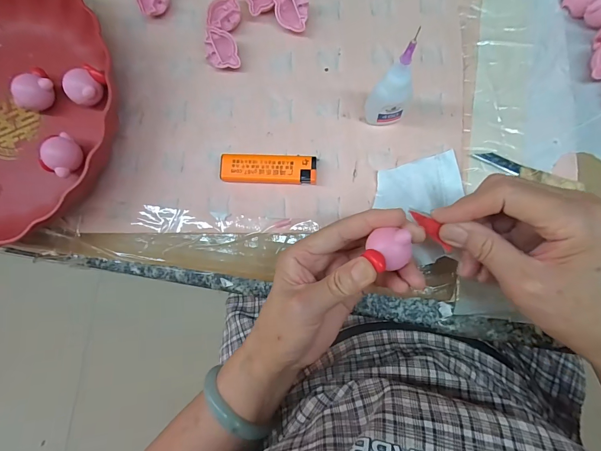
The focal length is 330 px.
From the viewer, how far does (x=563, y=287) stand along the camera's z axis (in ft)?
0.583

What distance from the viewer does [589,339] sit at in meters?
0.181

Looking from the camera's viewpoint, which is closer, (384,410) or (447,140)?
(384,410)

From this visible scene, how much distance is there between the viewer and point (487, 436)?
19.6 cm

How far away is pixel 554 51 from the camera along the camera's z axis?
27.8 centimetres

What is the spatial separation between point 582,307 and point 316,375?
0.209 m

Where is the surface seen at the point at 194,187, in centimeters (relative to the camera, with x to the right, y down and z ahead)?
(-9.2, -3.3, 29.1)

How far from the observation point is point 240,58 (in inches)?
11.65

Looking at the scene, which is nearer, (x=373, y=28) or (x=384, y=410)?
(x=384, y=410)

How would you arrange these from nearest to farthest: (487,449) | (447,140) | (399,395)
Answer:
(487,449) < (399,395) < (447,140)

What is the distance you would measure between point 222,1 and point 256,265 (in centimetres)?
23.3

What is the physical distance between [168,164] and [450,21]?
0.903 feet

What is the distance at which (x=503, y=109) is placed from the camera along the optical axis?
278 millimetres

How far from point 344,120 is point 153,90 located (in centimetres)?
17.5

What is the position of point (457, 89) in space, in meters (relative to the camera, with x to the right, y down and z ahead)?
(0.132, -0.115, 0.282)

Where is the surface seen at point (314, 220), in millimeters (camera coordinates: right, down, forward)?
(12, -4, 282)

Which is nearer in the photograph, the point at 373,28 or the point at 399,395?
the point at 399,395

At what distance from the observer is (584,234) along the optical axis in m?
0.169

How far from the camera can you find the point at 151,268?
296 millimetres

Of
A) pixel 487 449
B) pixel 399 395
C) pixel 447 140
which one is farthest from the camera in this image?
pixel 447 140

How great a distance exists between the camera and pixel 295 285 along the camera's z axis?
0.765 feet

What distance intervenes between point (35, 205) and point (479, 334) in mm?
400

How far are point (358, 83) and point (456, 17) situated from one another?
0.103 meters
